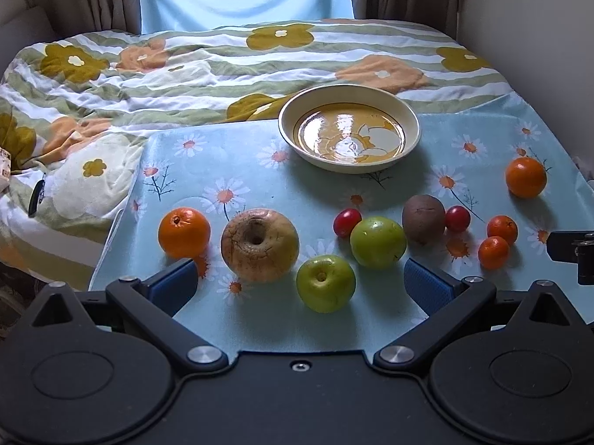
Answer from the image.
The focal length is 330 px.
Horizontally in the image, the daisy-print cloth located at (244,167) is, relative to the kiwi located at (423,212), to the left.
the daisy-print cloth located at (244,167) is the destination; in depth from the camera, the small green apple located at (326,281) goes farther
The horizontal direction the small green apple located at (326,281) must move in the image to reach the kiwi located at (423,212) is right.
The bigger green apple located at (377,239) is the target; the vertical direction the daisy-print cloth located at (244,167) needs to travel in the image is down.
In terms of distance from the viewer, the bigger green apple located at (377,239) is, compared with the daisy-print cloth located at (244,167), closer.
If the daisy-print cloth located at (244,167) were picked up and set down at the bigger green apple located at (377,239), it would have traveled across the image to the right.
